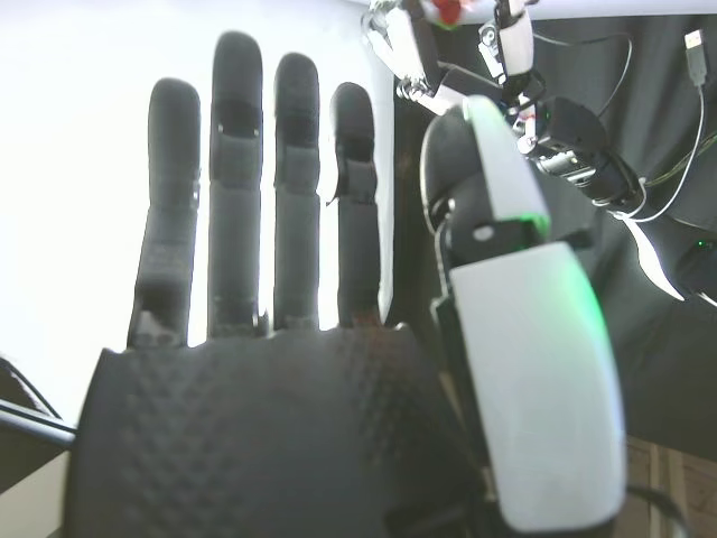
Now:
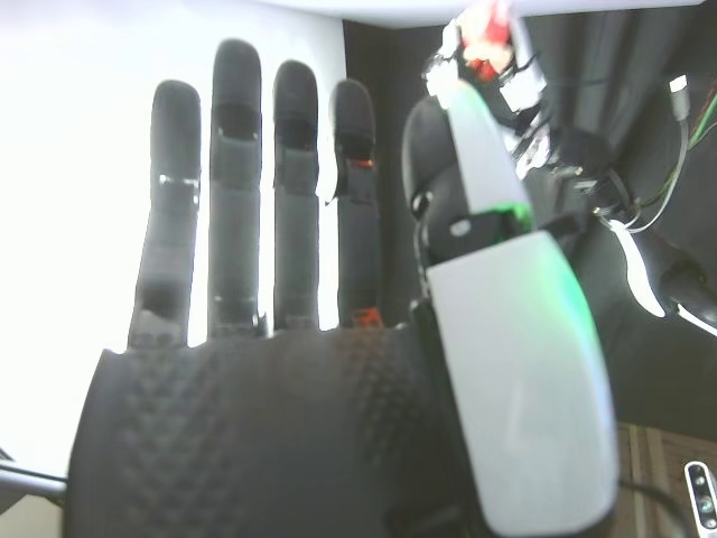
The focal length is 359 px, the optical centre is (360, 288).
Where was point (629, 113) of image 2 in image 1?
[681, 124]
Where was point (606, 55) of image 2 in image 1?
[662, 63]
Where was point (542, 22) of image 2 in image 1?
[597, 26]
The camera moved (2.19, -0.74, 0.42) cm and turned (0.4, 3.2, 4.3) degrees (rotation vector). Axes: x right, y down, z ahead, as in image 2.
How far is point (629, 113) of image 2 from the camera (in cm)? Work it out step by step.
Same point in image 1: (681, 124)
Lens distortion: too large to triangulate
Depth: about 67.3 cm
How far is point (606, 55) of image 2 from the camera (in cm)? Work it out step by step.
Same point in image 1: (662, 63)
Lens distortion: too large to triangulate
Depth: about 63.7 cm
